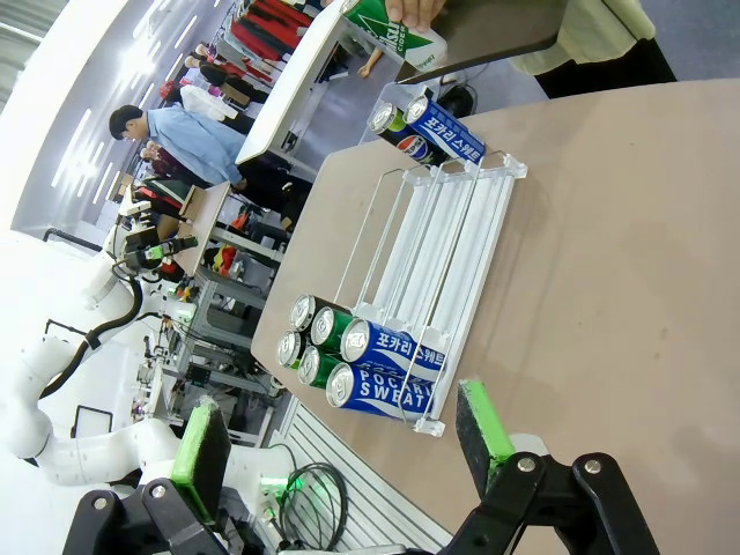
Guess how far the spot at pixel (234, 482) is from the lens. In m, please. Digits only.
0.920
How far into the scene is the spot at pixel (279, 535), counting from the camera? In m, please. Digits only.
0.874
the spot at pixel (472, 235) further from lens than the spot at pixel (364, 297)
no
